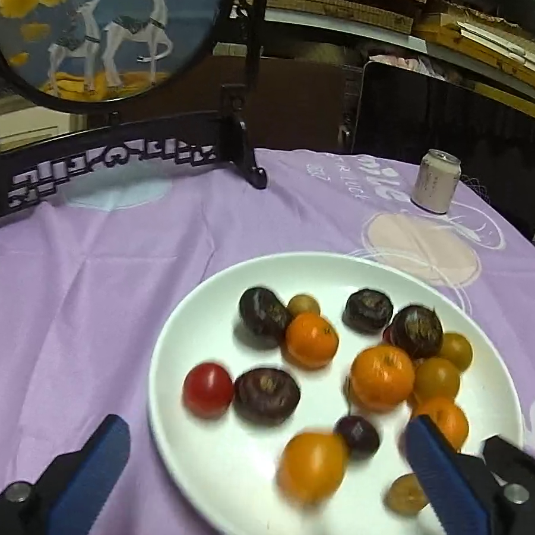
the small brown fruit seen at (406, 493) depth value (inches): 6.9
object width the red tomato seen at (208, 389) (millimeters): 29
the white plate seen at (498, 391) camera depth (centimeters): 23.1
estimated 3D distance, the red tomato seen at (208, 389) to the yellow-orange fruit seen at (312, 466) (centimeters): 7.3
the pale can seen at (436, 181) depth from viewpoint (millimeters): 476
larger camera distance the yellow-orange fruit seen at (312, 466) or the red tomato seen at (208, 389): red tomato
